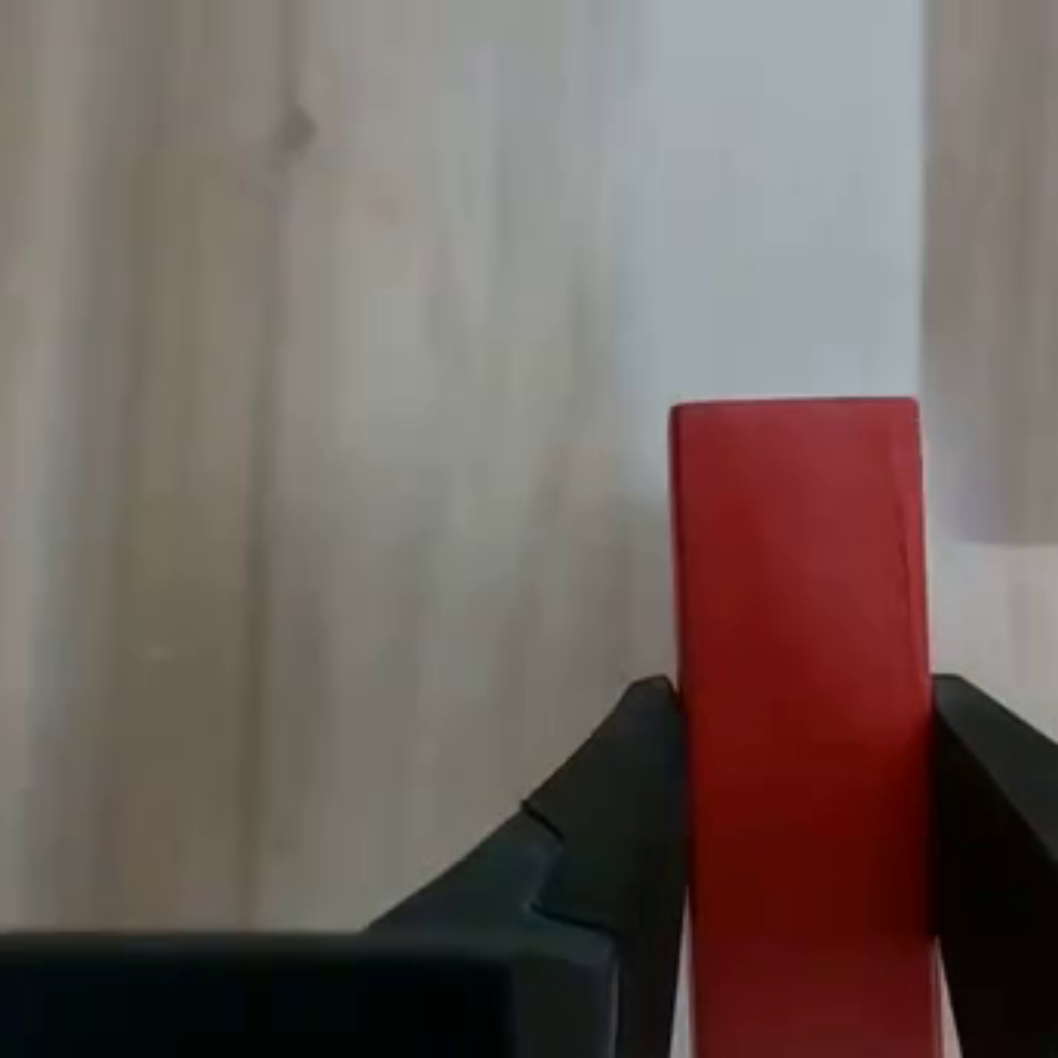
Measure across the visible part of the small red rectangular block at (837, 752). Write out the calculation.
Real size ~ 2.1 cm
Edges: (687, 759), (927, 749)
Apparent size = sqrt((927 - 687)**2 + (759 - 749)**2) = 240 px
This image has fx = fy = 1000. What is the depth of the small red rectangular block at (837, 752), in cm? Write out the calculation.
Distance = focal length * real size / apparent size = 1000 * 2.1 / 240 = 8.8 cm
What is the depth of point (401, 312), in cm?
14.8
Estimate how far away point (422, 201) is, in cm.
14.9
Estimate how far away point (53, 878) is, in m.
0.140
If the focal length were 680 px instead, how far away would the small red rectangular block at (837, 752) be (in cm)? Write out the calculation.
Distance = focal length * real size / apparent size = 680 * 2.1 / 240 = 6.0 cm
